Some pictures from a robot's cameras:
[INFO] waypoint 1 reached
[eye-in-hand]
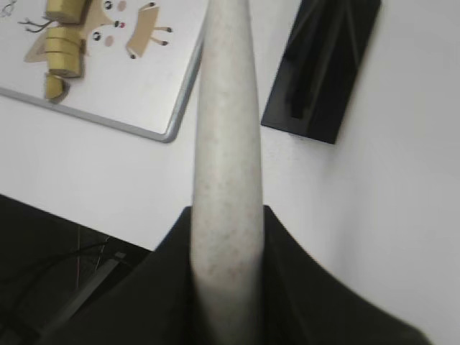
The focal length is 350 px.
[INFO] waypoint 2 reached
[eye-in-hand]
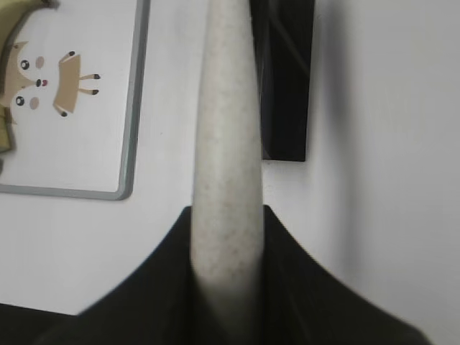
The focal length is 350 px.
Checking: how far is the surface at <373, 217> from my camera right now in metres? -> 0.304
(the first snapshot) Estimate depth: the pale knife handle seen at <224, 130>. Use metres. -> 0.091
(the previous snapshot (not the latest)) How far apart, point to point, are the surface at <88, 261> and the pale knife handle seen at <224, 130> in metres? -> 1.171
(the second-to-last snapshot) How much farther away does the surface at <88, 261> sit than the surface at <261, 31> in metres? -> 0.740
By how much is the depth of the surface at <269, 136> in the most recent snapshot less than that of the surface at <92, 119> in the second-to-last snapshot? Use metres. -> 0.089
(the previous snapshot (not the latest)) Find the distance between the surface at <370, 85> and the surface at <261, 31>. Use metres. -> 0.127
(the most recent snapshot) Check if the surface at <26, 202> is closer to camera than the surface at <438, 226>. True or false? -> false
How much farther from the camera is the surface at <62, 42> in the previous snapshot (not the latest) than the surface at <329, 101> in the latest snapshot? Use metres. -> 0.060
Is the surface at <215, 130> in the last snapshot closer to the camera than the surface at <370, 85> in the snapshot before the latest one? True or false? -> true
